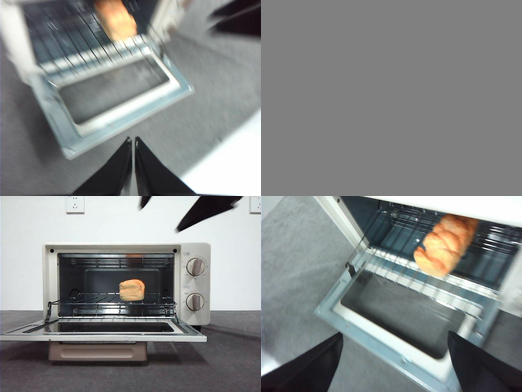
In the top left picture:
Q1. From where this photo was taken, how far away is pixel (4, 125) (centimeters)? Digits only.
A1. 31.6

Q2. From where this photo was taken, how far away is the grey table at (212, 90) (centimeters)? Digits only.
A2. 47.5

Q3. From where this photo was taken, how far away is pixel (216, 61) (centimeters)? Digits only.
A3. 53.2

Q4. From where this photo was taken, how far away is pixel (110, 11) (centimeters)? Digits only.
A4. 33.3

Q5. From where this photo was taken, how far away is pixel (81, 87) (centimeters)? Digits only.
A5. 38.8

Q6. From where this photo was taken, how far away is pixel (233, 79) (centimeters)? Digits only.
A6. 51.3

